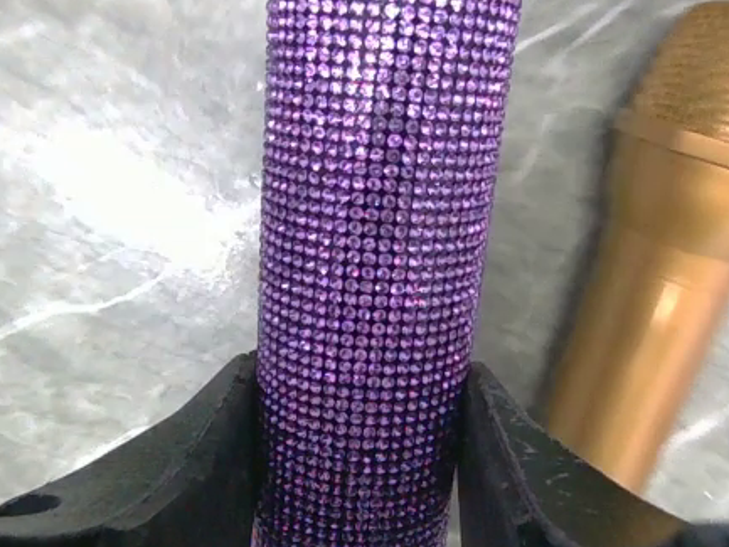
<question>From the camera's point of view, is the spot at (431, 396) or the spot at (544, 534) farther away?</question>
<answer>the spot at (431, 396)</answer>
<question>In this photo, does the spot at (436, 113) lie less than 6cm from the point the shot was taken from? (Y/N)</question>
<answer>N</answer>
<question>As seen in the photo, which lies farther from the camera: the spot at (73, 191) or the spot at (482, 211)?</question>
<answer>the spot at (73, 191)</answer>
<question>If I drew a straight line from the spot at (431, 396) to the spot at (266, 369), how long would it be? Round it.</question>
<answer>3cm</answer>
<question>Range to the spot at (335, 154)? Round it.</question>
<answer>11cm</answer>
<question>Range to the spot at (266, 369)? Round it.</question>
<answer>12cm</answer>
